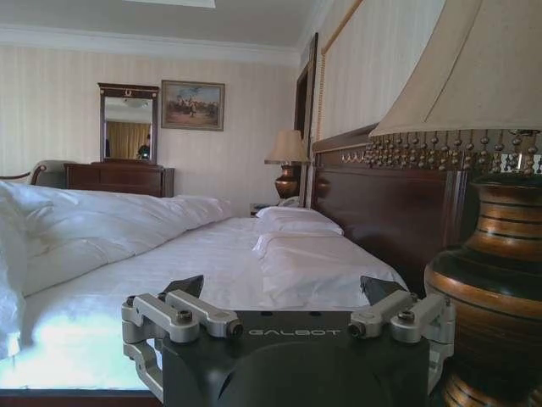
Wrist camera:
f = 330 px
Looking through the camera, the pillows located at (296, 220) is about 1918 millimetres away.
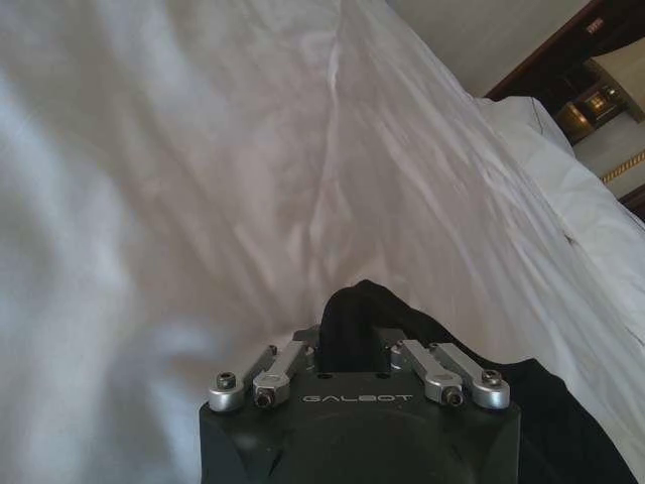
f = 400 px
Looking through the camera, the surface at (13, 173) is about 158 millimetres away.
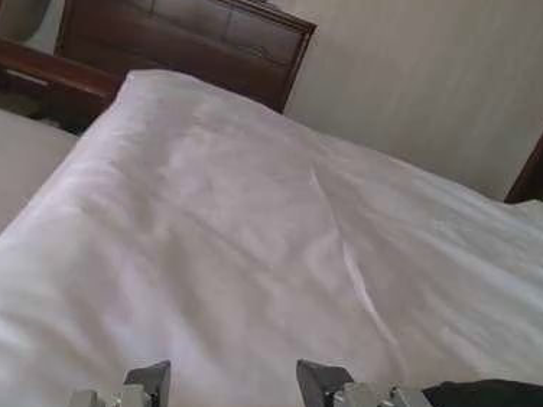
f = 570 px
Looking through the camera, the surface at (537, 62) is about 3433 millimetres away.
